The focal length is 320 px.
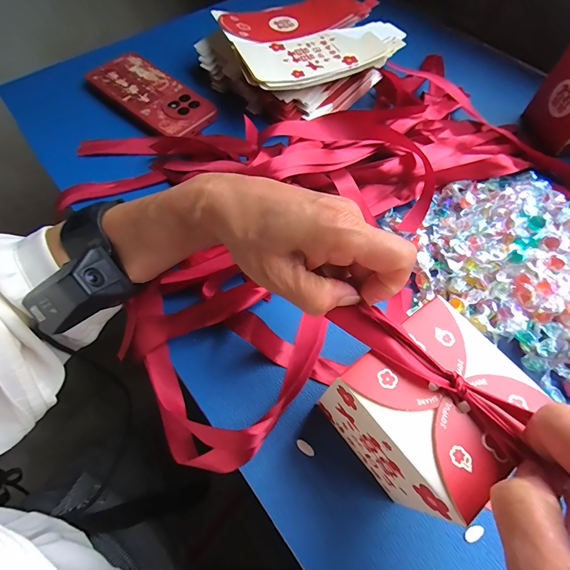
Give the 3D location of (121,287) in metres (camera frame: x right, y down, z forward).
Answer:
(-0.099, 0.001, 0.191)

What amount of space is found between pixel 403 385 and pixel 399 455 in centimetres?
3.3

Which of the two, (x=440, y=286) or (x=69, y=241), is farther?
(x=440, y=286)

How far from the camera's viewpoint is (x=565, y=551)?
102 mm

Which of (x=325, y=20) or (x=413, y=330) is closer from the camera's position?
(x=413, y=330)

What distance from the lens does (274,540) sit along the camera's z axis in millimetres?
495

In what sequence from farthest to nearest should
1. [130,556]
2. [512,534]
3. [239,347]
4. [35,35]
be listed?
1. [35,35]
2. [130,556]
3. [239,347]
4. [512,534]

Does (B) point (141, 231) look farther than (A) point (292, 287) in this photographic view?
Yes

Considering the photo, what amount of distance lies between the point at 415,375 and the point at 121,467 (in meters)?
0.422

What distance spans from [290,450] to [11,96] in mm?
531

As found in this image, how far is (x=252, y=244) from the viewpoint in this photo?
0.167m

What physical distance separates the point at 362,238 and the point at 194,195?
0.317 ft

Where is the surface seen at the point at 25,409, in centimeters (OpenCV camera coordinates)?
(-18.9, 9.1, 23.0)

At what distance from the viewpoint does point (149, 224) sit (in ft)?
0.646

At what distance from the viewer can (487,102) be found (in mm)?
594

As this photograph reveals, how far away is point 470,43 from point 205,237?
2.059ft

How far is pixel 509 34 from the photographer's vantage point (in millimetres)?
497

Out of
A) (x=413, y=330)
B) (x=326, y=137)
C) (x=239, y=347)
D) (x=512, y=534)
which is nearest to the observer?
(x=512, y=534)

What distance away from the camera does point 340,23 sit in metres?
0.392

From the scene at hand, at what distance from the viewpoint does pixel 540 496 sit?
0.115 m

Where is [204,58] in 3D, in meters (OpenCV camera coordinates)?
(-0.102, -0.287, 0.399)

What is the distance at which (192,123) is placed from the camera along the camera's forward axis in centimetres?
36.2

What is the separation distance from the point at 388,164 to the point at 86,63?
392 millimetres
